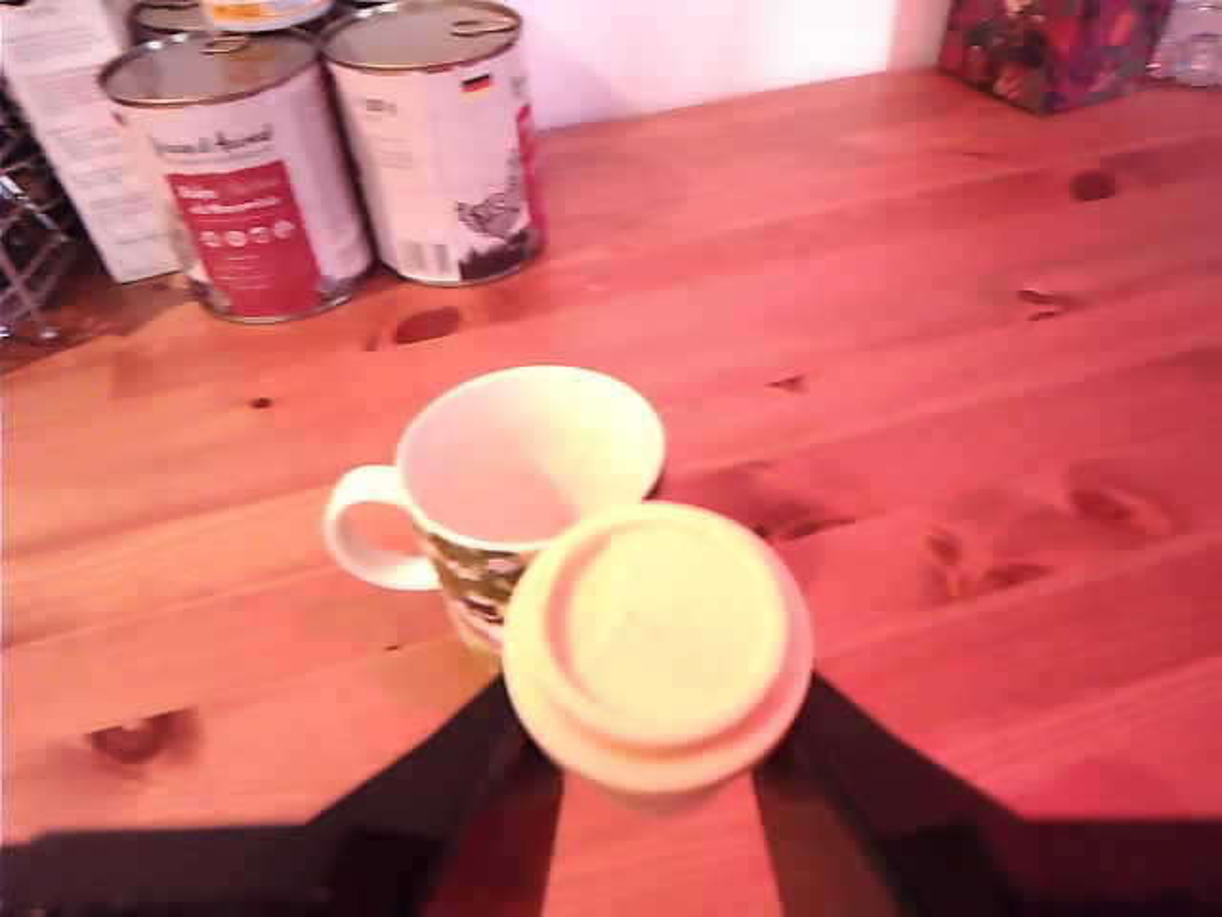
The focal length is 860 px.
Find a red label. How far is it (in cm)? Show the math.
Location: (239, 180)
Edge pixels: (226, 175), (275, 315)
Apparent size = sqrt((275 - 226)^2 + (315 - 175)^2) = 148 px
Real size ≈ 7.7 cm
Depth = focal length * real size / apparent size = 860 * 7.7 / 148 = 44.7 cm
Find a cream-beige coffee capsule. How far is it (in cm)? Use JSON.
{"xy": [659, 640], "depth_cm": 9.4}
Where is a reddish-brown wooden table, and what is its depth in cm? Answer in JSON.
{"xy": [993, 383], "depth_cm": 39.9}
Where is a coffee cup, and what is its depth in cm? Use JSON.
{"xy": [575, 392], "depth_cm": 26.5}
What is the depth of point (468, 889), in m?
0.077
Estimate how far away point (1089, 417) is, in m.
0.379
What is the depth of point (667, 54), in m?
0.633
